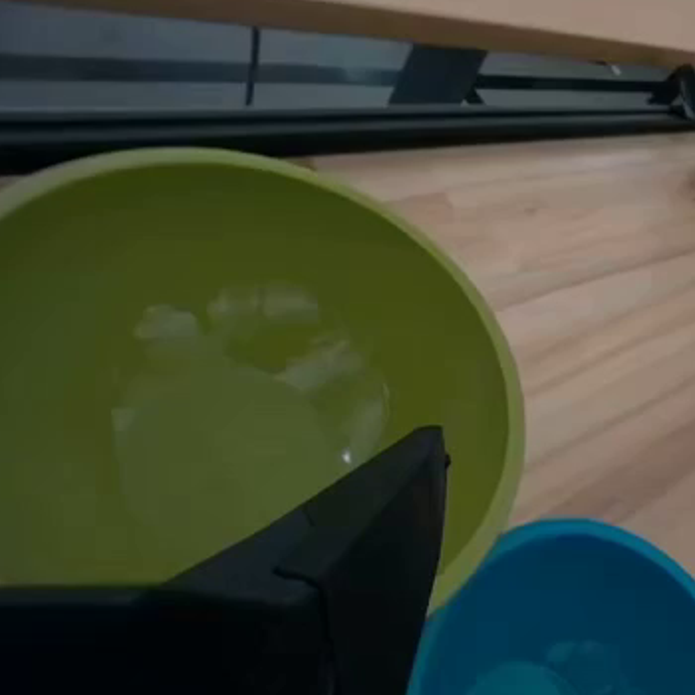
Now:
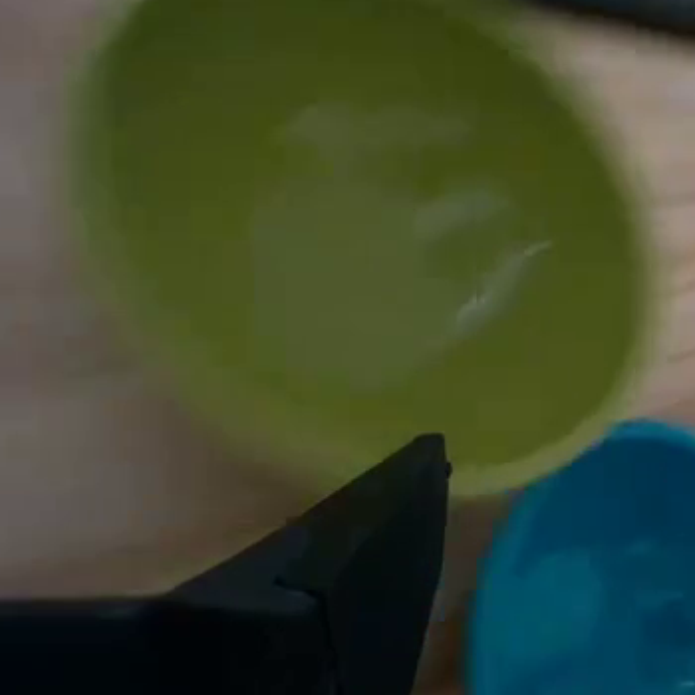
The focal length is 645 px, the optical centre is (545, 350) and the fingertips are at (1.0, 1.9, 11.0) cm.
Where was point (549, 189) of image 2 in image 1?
[407, 319]
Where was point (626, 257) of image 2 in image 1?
[487, 368]
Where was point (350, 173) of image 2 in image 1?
[208, 355]
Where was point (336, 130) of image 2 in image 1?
[186, 319]
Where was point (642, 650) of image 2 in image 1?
out of view
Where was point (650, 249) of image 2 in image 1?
[507, 352]
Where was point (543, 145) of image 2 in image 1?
[393, 280]
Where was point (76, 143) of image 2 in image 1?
out of view
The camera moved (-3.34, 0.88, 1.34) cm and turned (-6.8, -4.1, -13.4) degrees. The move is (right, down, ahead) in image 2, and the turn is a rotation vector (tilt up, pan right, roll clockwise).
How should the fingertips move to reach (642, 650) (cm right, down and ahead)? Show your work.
Match in image 1: out of view, so can't triangulate
Depth by eye ~ 28.2 cm
Right of the camera = (x - centre x) * depth / focal length = (642 - 545) * 28.2 / 645 = 4.2 cm
Down from the camera = (y - centre y) * depth / focal length = (650 - 350) * 28.2 / 645 = 13.1 cm
From the fingertips = (right, down, depth) - fingertips = (4.2, 13.1, 28.2) - (1.0, 1.9, 11.0) = (3.2, 11.2, 17.2) cm
Between the fingers? no
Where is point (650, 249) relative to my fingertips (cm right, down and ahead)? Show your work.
Match in image 1: (507, 352)
Lens distortion: small
Without the rotation = (507, 352) rotated by (6.8, 4.1, 13.4) degrees = (562, 272)
Shift in x = 562 - 650 = -88 px
Pixels from centre = 562 - 545 = 17 px
Depth = (focal length * move right - pixels from centre * move ahead) / shift = (645 * (-3.34) - 17 * 1.34) / (-88) = (-2154.3 - 22.78) / (-88) = -2177.08 / (-88) = 24.7 cm
Right of the camera = (x - centre x) * depth / focal length = (650 - 545) * 24.7 / 645 = 4.0 cm
Down from the camera = (y - centre y) * depth / focal length = (249 - 350) * 24.7 / 645 = -3.9 cm
From the fingertips = (right, down, depth) - fingertips = (4.0, -3.9, 24.7) - (1.0, 1.9, 11.0) = (3.0, -5.8, 13.7) cm
Between the fingers? no
